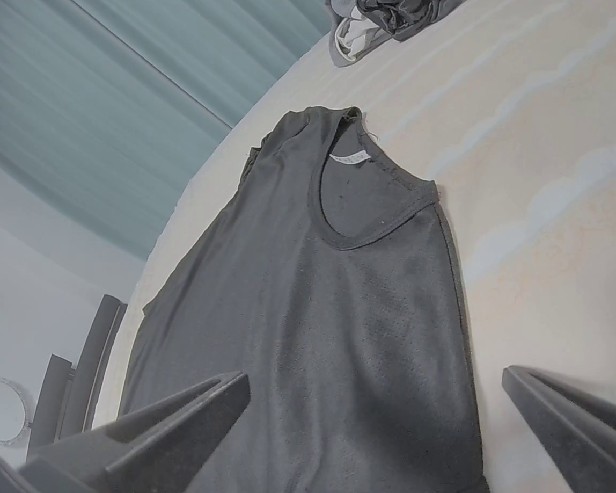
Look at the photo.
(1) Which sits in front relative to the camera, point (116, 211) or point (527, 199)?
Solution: Point (527, 199).
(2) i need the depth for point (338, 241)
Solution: About 187 millimeters.
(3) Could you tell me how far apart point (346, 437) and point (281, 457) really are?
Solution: About 50 millimeters.
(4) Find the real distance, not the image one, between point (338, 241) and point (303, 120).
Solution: About 276 millimeters.
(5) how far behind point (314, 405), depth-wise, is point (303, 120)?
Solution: About 260 millimeters.
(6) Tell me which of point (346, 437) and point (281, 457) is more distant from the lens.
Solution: Point (281, 457).
